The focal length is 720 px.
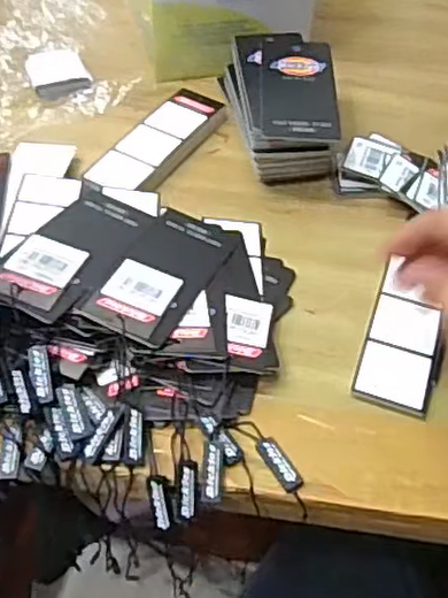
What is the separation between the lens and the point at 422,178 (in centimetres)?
46.1

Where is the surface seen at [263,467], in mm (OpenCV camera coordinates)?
(19, 80, 351)

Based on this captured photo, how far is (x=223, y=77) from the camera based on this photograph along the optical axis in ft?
1.778

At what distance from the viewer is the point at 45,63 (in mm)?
545

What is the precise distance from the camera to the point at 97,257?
397mm

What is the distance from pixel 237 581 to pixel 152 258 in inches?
10.85

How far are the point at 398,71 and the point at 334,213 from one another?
0.169 meters

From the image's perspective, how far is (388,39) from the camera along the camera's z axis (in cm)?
60.2

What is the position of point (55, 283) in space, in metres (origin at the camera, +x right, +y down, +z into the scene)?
(-0.088, -0.009, 0.375)

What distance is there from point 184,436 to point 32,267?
11.9 centimetres

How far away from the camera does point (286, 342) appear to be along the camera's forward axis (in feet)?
1.310

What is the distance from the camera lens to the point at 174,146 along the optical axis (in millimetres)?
482

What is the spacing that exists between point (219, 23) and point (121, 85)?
0.087m

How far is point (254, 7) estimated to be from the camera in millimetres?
514

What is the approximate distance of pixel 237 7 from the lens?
51.0 centimetres

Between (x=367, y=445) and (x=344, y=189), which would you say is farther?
(x=344, y=189)

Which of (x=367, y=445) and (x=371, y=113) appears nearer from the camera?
(x=367, y=445)

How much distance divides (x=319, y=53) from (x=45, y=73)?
0.209m

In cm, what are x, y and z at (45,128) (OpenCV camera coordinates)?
(-12.7, -12.3, 50.5)

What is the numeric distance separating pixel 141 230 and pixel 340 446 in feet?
0.547
